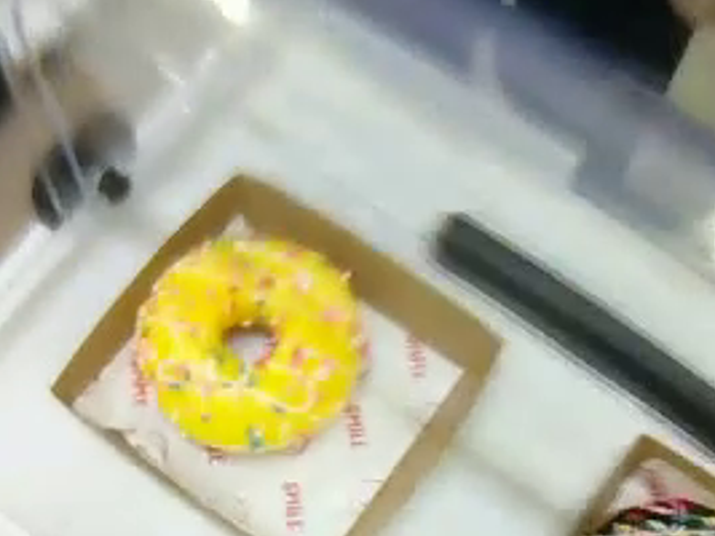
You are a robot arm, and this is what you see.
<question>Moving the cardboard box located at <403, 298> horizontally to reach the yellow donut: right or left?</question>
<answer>Left</answer>
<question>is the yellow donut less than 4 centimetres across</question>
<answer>No</answer>
